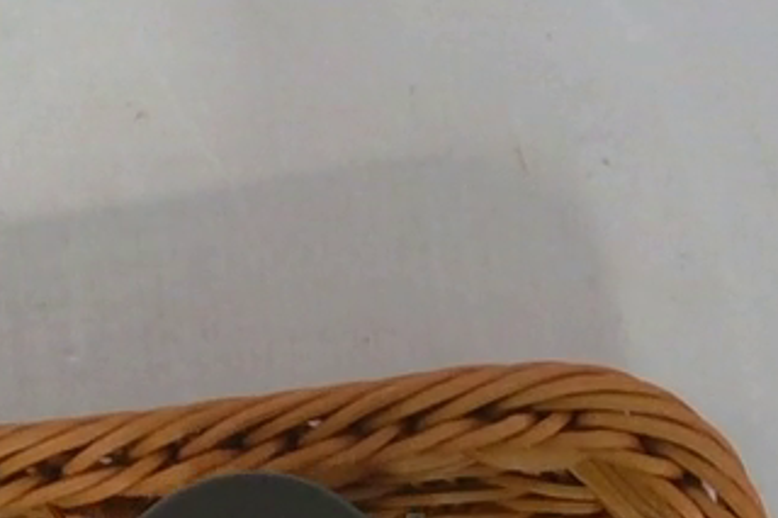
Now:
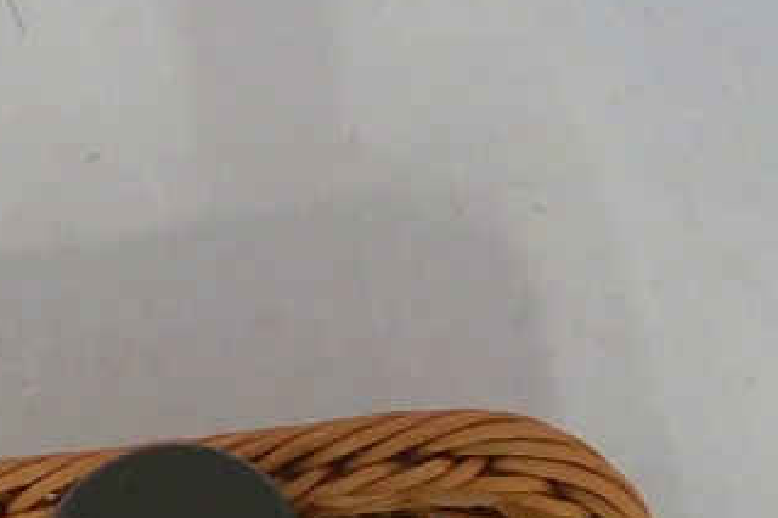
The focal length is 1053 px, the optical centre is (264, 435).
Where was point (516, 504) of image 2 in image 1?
[601, 463]
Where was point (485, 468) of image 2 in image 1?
[569, 423]
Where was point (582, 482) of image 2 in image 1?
[674, 437]
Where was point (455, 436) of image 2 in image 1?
[537, 390]
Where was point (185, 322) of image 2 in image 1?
[238, 285]
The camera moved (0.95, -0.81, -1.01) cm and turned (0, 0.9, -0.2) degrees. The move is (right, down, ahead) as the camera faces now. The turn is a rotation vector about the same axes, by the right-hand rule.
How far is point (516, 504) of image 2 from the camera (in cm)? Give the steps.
Same point in image 1: (601, 463)
Lens distortion: small
With the camera's turn undone = (601, 463) rotated by (0, -0.9, 0.2) degrees = (583, 464)
Parallax in x = 583 - 516 = 67 px
Pixels from centre = 583 - 264 = 319 px
Depth = (focal length * move right - pixels from centre * move ahead) / parallax = (1053 * 0.95 - 319 * (-1.01)) / 67 = (1000.35 - (-322.19)) / 67 = 1322.54 / 67 = 19.7 cm
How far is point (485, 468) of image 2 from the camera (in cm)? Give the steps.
Same point in image 1: (569, 423)
Lens distortion: small
With the camera's turn undone = (569, 423) rotated by (0, -0.9, 0.2) degrees = (551, 424)
Parallax in x = 551 - 485 = 66 px
Pixels from centre = 551 - 264 = 287 px
Depth = (focal length * move right - pixels from centre * move ahead) / parallax = (1053 * 0.95 - 287 * (-1.01)) / 66 = (1000.35 - (-289.87)) / 66 = 1290.22 / 66 = 19.5 cm
